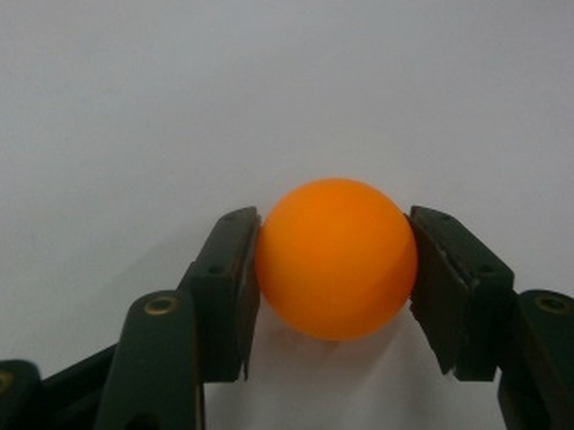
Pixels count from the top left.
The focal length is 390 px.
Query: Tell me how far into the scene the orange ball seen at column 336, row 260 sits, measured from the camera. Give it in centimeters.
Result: roughly 7.0 cm
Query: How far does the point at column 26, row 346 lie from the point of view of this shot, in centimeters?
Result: roughly 10.4 cm
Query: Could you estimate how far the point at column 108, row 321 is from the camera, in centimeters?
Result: roughly 10.9 cm
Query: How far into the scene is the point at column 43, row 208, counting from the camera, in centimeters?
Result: roughly 12.5 cm
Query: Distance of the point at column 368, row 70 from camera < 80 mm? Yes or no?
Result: no
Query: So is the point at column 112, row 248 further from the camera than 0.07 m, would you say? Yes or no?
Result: yes
